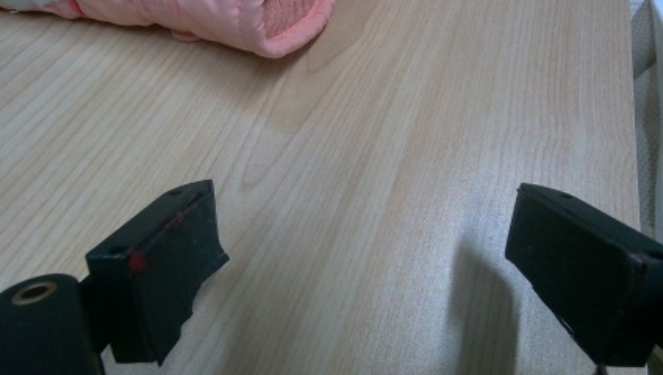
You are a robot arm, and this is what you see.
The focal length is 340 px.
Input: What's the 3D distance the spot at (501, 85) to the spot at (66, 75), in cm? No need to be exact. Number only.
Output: 18
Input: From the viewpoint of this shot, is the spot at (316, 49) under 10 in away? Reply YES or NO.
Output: YES
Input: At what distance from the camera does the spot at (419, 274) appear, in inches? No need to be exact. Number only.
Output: 4
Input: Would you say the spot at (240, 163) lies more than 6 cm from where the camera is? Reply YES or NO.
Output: YES
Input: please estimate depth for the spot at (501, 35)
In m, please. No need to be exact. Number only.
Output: 0.16
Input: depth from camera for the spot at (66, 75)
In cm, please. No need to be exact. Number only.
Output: 15
